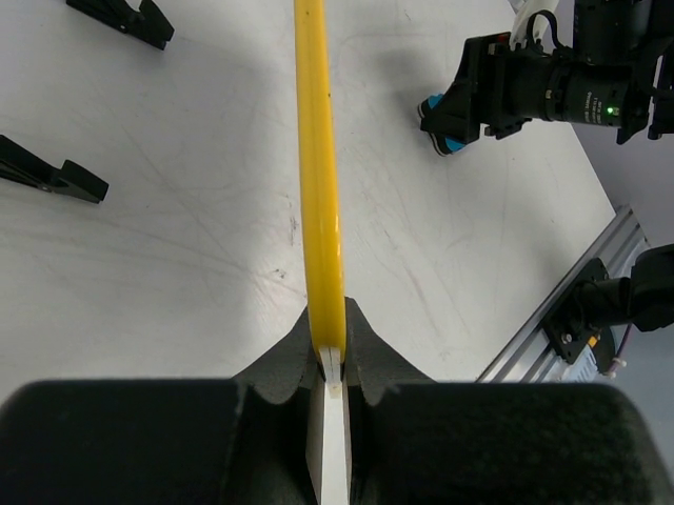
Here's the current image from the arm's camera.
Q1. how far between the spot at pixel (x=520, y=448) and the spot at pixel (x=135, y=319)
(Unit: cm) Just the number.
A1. 29.7

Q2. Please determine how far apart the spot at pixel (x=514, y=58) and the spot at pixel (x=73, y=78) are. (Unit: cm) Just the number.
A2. 37.1

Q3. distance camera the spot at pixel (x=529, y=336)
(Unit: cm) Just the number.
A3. 51.1

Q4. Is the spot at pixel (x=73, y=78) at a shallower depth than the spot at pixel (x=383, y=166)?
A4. Yes.

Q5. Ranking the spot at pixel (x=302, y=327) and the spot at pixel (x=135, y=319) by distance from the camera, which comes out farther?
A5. spot at pixel (x=135, y=319)

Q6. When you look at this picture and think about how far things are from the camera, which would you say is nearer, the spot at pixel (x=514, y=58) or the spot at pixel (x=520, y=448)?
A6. spot at pixel (x=520, y=448)

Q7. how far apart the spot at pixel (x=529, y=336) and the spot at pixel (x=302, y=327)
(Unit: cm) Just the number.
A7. 47.4

